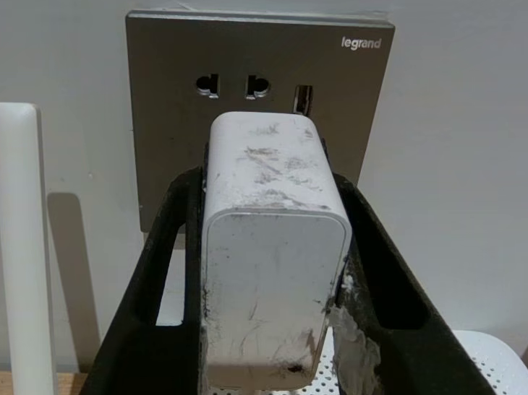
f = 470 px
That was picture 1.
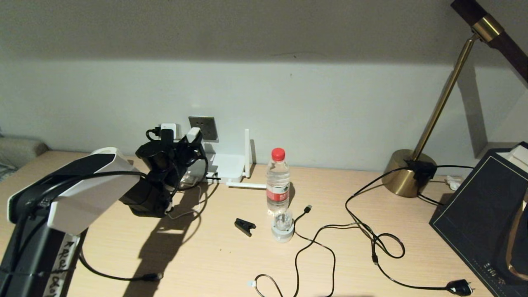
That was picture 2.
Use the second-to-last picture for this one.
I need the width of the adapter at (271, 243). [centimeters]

3.0 cm

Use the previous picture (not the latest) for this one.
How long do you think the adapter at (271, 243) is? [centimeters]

7.1 cm

